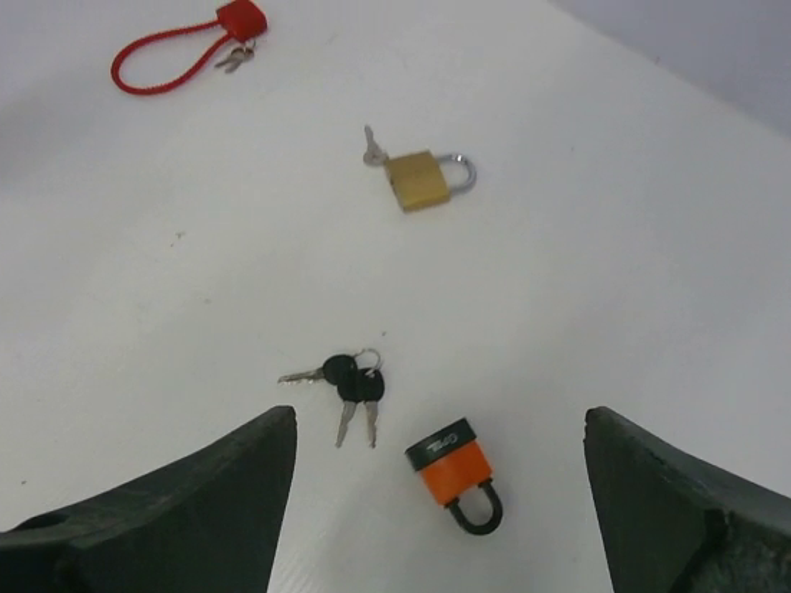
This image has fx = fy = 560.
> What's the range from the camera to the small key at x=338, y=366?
It's roughly 0.392 meters from the lens.
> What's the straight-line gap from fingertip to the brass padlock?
Around 0.335 meters, I'd say.
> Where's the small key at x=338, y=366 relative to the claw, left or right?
The answer is left.
